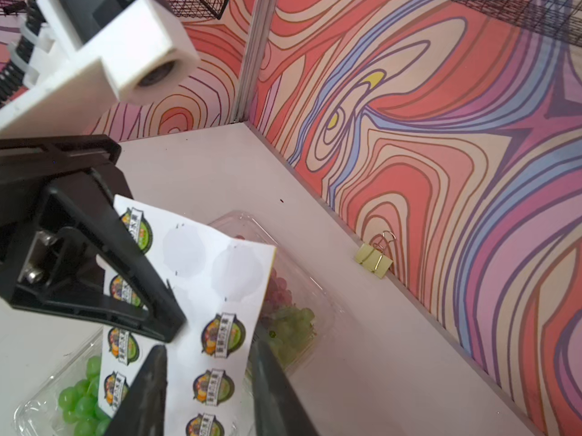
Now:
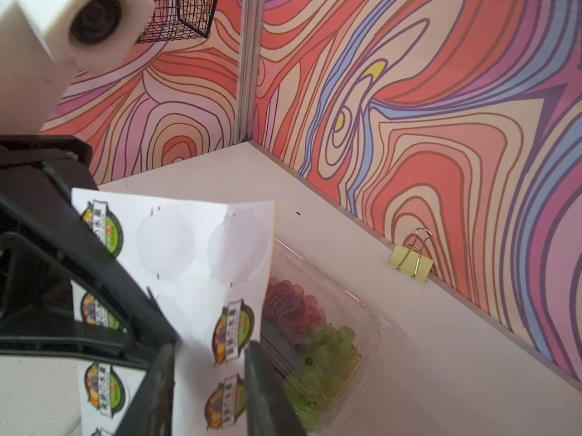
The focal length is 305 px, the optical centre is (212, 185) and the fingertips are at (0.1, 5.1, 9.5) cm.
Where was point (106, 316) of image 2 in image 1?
[130, 295]
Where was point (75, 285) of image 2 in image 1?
[111, 269]
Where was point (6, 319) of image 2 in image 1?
[52, 288]
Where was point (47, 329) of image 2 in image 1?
[84, 299]
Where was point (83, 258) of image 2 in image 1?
[122, 252]
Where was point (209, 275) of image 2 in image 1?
[210, 285]
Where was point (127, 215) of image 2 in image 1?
[157, 224]
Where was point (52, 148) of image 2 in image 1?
[93, 151]
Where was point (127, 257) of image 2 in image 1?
[153, 255]
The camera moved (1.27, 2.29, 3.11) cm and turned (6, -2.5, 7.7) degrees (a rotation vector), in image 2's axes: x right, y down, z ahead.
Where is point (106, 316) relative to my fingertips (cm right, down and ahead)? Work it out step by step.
Match in image 1: (130, 295)
Lens distortion: small
Without the rotation = (130, 295) rotated by (-6, 2.5, -7.7) degrees = (159, 341)
Parallax in x = 159 - 106 = 53 px
Pixels from centre = 159 - 212 = -53 px
Depth = (focal length × move right - pixels from centre × move ahead) / parallax = (305 × 1.27 - (-53) × 3.11) / 53 = (387.35 - (-164.83)) / 53 = 552.18 / 53 = 10.4 cm
Right of the camera ≈ -3.6 cm
Down from the camera ≈ 4.2 cm
Offset = (right, down, depth) - fingertips = (-3.6, 4.2, 10.4) - (0.1, 5.1, 9.5) = (-3.7, -0.9, 0.9) cm
Would closing now pinch that exact spot? maybe
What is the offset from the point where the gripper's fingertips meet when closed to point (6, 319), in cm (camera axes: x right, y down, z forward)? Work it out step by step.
Match in image 1: (52, 288)
Lens distortion: small
Without the rotation = (52, 288) rotated by (-6, 2.5, -7.7) degrees = (79, 343)
Parallax in x = 79 - 6 = 73 px
Pixels from centre = 79 - 212 = -133 px
Depth = (focal length × move right - pixels from centre × move ahead) / parallax = (305 × 1.27 - (-133) × 3.11) / 73 = (387.35 - (-413.63)) / 73 = 800.98 / 73 = 11.0 cm
Right of the camera ≈ -7.4 cm
Down from the camera ≈ 4.5 cm
Offset = (right, down, depth) - fingertips = (-7.4, 4.5, 11.0) - (0.1, 5.1, 9.5) = (-7.5, -0.6, 1.5) cm
Would closing now pinch that exact spot? no
